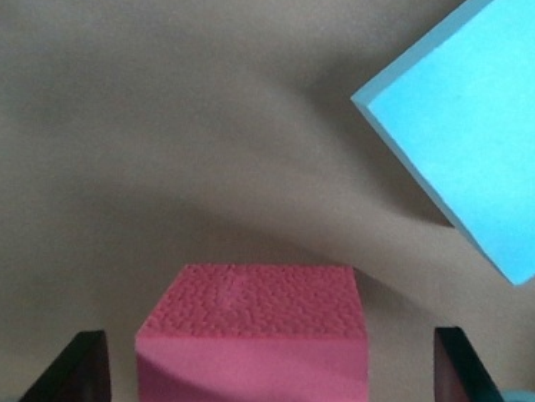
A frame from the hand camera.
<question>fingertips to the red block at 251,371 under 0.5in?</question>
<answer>No.</answer>
